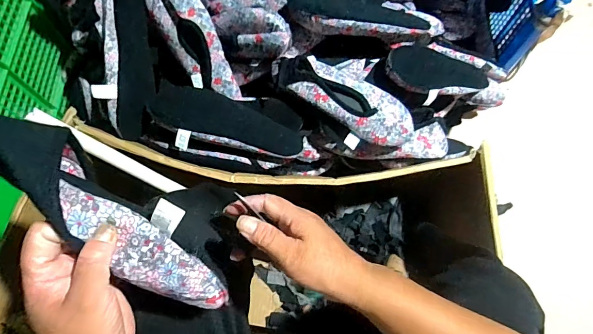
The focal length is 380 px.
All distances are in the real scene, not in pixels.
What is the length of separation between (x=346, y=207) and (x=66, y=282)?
23.61 inches

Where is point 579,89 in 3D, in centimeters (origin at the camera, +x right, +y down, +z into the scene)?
(99.5, -27.5, 132.7)

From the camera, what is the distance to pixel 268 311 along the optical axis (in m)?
0.816

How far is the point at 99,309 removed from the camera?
27.5 cm

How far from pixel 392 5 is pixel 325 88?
0.307 meters

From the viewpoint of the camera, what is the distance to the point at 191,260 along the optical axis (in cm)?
30.6

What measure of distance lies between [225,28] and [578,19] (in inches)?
51.98

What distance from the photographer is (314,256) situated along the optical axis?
33.3 centimetres

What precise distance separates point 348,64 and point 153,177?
407 millimetres

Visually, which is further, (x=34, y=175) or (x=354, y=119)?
(x=354, y=119)

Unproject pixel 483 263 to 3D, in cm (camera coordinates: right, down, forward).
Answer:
(19.9, 10.2, 40.2)

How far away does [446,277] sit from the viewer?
1.300ft

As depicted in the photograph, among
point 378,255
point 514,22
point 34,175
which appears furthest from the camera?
point 514,22

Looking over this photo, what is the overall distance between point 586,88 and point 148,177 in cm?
144.5

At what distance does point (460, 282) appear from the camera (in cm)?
38.9

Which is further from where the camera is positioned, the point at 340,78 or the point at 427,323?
the point at 340,78

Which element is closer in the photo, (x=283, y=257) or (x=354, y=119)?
(x=283, y=257)

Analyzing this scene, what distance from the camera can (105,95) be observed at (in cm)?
61.1

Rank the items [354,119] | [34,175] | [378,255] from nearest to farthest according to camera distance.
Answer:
[34,175] < [354,119] < [378,255]

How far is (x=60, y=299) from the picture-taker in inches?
10.76

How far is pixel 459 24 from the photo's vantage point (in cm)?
91.5

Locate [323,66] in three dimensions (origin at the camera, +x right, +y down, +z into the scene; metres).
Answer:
(0.045, -0.168, 0.640)

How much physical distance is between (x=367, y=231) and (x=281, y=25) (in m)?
0.452
